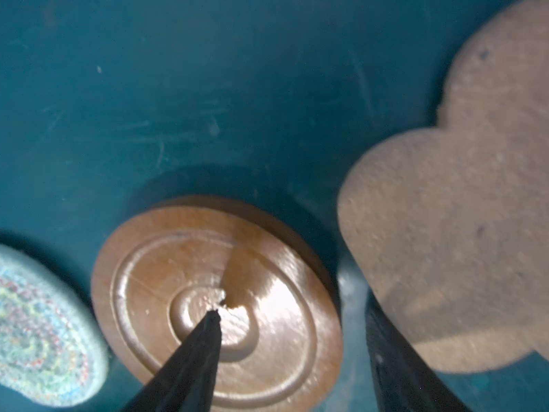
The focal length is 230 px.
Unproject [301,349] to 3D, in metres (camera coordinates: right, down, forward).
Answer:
(0.012, 0.055, 0.098)

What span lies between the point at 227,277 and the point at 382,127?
7.4 cm

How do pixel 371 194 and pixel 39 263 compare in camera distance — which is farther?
pixel 39 263

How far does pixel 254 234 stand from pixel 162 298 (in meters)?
0.053

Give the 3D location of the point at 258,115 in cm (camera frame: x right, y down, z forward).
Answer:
(-0.5, -2.8, 7.6)

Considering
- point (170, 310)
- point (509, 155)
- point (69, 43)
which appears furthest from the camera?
point (170, 310)

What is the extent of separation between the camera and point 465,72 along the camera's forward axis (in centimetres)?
5.6

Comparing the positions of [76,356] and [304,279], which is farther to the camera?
[76,356]

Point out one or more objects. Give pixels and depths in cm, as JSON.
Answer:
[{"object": "wooden coaster", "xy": [156, 285], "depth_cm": 10.1}, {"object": "tabletop", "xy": [207, 106], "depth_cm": 7.9}, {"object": "cloud-shaped coaster", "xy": [492, 196], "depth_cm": 6.5}]

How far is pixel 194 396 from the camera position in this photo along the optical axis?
70 mm

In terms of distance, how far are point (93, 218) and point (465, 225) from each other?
0.143m

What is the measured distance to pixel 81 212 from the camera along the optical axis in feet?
0.348

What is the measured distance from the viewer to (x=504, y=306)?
7.7 centimetres

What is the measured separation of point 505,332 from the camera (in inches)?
3.19

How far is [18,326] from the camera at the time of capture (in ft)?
0.445

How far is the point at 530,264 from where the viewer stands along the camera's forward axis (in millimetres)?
70

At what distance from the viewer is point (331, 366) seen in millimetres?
98

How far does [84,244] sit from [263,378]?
99mm
